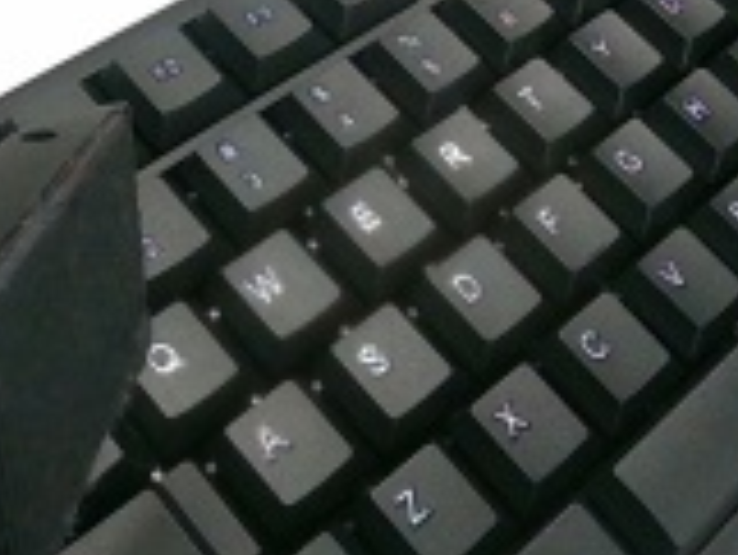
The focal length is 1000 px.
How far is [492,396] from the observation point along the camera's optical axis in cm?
14.2

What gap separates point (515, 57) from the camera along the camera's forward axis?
0.570 feet

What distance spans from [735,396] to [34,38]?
0.453ft

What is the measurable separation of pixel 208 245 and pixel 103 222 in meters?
0.049

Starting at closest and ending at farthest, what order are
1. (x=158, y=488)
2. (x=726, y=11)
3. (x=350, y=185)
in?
(x=158, y=488) < (x=350, y=185) < (x=726, y=11)

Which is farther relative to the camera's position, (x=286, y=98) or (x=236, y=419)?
(x=286, y=98)

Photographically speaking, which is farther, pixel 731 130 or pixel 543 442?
pixel 731 130

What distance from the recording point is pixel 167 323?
0.141 meters

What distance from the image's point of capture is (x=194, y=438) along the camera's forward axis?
0.137 metres

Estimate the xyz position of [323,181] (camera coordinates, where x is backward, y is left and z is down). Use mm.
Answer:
(-157, 7, -15)

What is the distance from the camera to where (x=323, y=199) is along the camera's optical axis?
15.6cm

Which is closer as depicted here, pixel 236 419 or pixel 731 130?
pixel 236 419

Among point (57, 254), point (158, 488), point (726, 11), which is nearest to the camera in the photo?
point (57, 254)

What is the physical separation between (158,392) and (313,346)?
0.92 inches

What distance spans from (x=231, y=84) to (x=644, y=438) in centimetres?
8.5

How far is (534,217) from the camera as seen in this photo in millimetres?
156

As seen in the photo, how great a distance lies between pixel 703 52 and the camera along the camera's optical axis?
0.182 metres

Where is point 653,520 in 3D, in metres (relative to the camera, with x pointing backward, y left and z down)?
(-0.138, -0.040, 0.034)

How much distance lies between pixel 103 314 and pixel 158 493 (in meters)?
0.042

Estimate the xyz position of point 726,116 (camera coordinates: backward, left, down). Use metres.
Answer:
(-0.171, -0.062, -0.028)

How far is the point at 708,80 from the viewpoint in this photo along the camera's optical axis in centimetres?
17.4

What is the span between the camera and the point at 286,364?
143mm
